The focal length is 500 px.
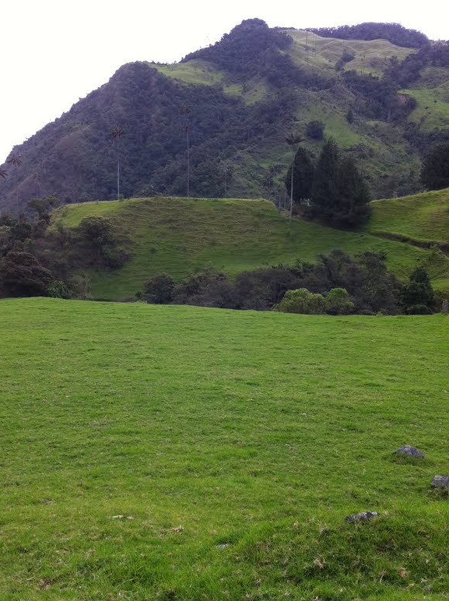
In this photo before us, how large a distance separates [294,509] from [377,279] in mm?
56511

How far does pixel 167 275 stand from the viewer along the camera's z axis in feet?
238

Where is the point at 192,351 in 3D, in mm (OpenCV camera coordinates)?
(-1726, 2769, 27125)

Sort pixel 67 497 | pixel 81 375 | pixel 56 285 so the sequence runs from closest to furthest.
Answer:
pixel 67 497 → pixel 81 375 → pixel 56 285

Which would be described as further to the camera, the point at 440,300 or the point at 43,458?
the point at 440,300

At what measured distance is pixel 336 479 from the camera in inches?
511

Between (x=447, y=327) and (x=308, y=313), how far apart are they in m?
15.8

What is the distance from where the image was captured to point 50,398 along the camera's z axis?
19.5 metres

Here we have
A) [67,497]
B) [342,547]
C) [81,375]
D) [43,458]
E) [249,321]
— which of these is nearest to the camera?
[342,547]

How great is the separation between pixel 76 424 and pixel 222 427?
4.92 meters

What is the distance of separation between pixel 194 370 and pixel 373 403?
824 centimetres

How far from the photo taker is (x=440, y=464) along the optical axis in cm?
1410

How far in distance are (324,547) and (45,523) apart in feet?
18.7

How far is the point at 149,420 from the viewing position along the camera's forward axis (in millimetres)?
17304

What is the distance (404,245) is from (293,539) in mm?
77320

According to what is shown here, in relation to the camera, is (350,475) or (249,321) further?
(249,321)

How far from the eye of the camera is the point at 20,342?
28.1 m

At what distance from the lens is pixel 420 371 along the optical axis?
24412 millimetres

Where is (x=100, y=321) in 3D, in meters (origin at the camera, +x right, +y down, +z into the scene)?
(-8.49, 1.43, 34.38)

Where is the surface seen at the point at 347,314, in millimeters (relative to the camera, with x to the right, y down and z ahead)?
(12615, 1419, 51545)

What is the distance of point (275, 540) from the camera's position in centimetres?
882

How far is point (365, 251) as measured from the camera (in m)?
78.3

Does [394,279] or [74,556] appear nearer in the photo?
[74,556]
